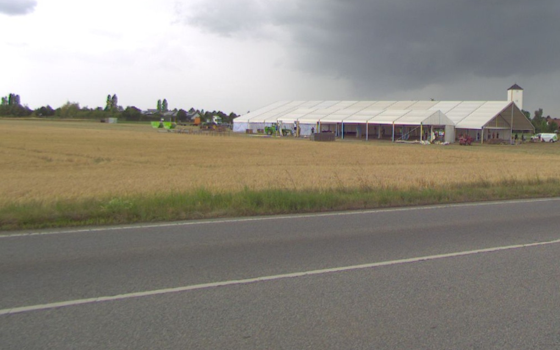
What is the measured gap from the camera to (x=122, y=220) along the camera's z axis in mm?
9206

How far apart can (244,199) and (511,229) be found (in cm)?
497

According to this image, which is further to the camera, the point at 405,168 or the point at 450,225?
the point at 405,168

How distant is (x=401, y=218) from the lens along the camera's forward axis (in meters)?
9.37

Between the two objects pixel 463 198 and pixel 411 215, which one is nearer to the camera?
pixel 411 215

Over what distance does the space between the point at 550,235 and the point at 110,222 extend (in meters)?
6.76

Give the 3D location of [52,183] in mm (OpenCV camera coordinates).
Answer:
(-5459, 172, 13951)

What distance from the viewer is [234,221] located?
905 cm

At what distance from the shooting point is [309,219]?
9.32m

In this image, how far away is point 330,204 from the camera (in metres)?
10.9

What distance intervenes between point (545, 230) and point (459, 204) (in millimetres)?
3146

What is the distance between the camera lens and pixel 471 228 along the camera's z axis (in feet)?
27.3

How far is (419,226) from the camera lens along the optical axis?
8.53 meters

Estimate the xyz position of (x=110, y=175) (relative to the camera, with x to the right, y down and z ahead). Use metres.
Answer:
(-4.86, -0.04, 16.48)

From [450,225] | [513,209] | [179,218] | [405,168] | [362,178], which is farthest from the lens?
[405,168]

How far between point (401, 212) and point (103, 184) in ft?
25.1

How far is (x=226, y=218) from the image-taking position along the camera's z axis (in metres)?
9.31

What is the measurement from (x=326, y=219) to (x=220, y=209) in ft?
7.03

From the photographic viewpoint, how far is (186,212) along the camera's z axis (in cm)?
985

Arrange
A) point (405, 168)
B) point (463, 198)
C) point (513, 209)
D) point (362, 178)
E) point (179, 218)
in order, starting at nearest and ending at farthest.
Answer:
point (179, 218)
point (513, 209)
point (463, 198)
point (362, 178)
point (405, 168)

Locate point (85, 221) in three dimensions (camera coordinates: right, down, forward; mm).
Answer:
(-3018, 683, 9019)

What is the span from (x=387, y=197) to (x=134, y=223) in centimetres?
538

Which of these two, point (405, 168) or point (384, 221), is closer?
point (384, 221)
